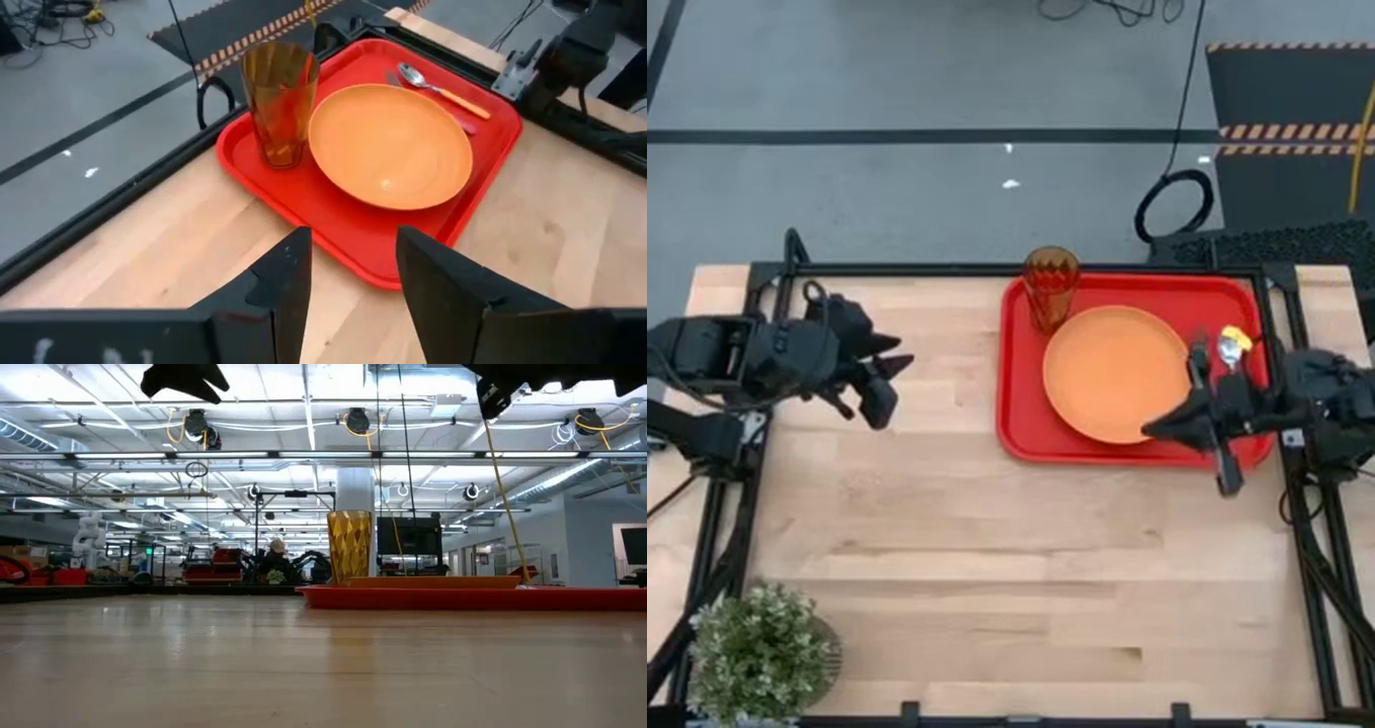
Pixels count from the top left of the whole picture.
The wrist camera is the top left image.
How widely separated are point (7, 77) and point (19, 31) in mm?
346

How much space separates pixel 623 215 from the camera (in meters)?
0.493

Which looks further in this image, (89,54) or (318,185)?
(89,54)

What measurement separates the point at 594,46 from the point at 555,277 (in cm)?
35.1

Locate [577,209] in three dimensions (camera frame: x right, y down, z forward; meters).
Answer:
(0.381, 0.038, 0.492)

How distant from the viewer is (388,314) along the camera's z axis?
372mm

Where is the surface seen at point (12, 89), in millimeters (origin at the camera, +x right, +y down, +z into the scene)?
(-1552, -472, 1604)

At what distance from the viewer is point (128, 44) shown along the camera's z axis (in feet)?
6.203

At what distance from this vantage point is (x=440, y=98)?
61.2 centimetres

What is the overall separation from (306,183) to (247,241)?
4.61 inches

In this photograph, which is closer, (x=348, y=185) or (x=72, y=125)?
(x=348, y=185)

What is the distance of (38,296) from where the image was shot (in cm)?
34.6

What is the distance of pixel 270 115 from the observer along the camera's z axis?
1.239 feet

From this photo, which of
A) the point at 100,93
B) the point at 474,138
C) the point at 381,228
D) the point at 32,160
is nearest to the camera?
the point at 381,228

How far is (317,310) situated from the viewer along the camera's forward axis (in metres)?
0.368

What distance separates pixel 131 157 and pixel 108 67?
69.7 centimetres

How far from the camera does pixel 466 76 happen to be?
2.109 feet
